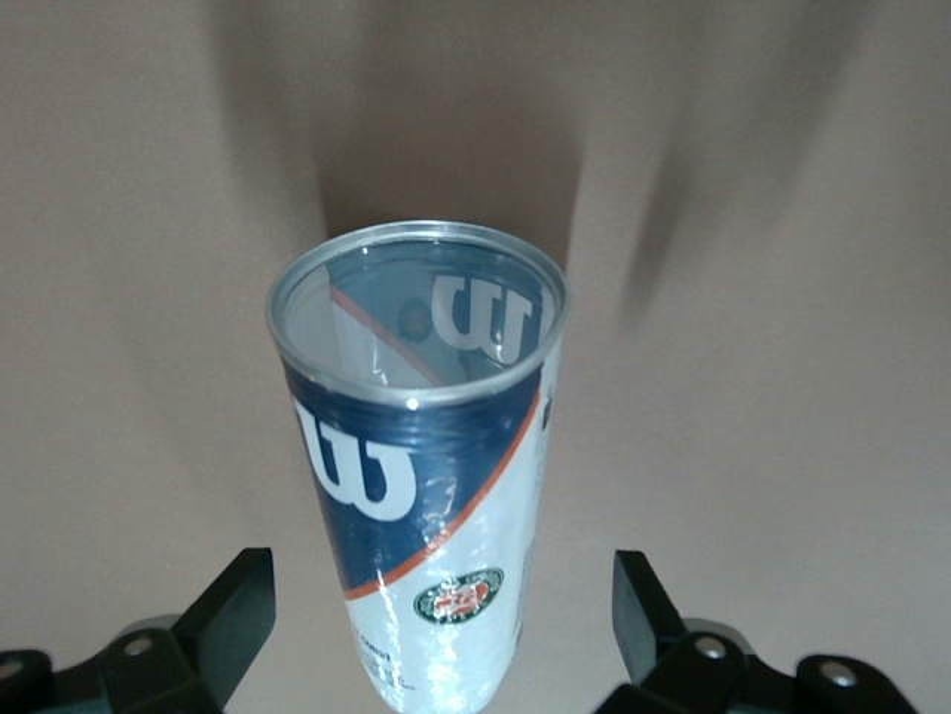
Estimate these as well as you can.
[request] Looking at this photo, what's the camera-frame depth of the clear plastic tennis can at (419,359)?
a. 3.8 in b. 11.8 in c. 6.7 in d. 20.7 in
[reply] c. 6.7 in
